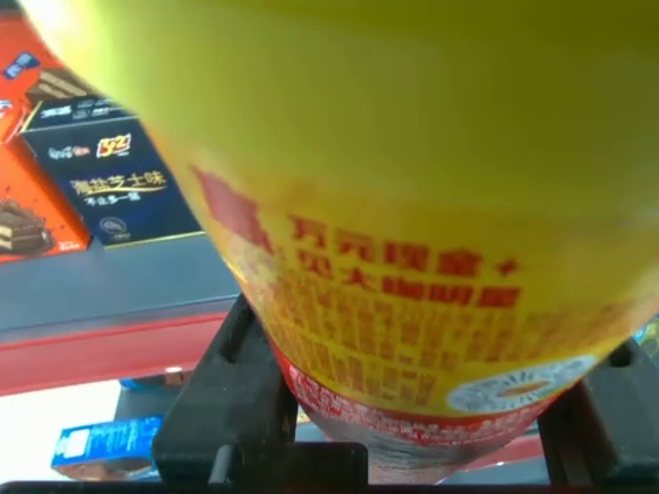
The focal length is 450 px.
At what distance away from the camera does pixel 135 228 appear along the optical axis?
0.338 metres

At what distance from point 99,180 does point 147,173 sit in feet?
0.100

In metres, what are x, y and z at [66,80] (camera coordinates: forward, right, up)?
(0.427, -0.232, 0.148)

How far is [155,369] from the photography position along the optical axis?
0.322 metres

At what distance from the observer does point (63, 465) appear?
0.566m

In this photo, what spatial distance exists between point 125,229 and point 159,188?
0.049 meters

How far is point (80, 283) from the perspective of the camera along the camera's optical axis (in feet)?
1.091

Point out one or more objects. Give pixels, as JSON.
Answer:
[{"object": "yellow canister", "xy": [455, 179]}]

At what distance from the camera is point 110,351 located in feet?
1.030

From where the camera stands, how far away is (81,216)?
1.071 feet

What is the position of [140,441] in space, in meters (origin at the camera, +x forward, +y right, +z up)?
(0.563, -0.224, -0.233)

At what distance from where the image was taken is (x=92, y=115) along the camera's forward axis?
0.931 feet

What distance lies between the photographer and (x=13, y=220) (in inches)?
12.85

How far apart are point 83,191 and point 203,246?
8.3cm

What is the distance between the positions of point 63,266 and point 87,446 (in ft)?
1.105
